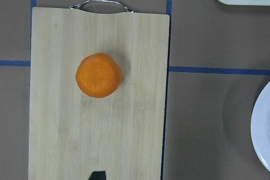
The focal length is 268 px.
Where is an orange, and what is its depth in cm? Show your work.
Pixel: (98, 75)
Endpoints: (82, 60), (114, 91)
Apparent size = √((114 - 82)² + (91 - 60)²) = 45 px
Actual size ≈ 7.0 cm
Depth = focal length · actual size / apparent size = 268 · 7.0 / 45 = 41.7 cm
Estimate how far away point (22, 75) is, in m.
0.487
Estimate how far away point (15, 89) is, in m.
0.489
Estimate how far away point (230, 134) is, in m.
0.500
